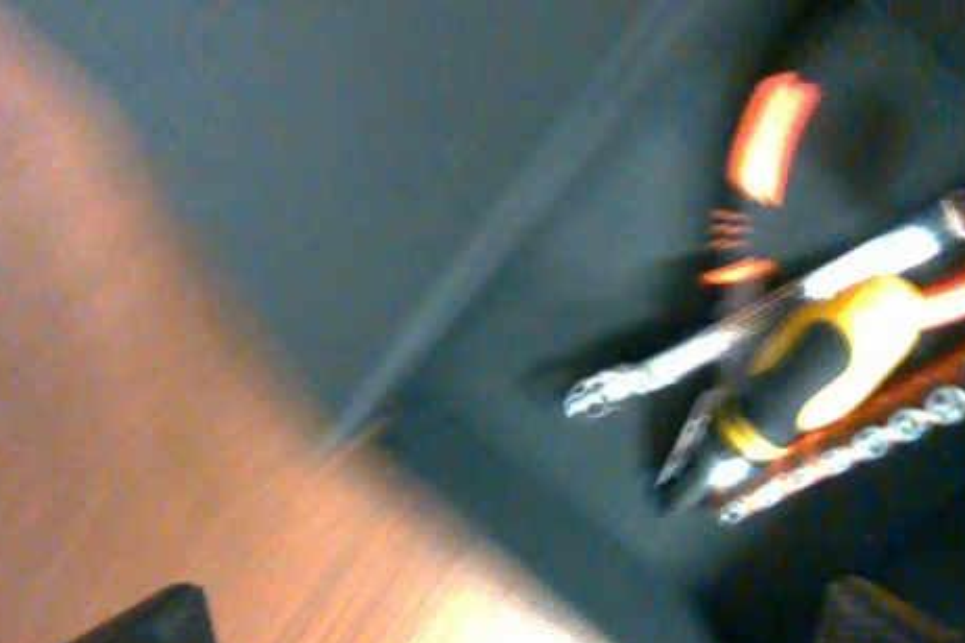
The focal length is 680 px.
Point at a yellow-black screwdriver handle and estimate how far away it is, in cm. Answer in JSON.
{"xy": [842, 343], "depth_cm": 20.1}
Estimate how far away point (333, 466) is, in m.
0.29
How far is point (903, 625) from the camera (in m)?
0.08
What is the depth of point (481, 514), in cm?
21.7
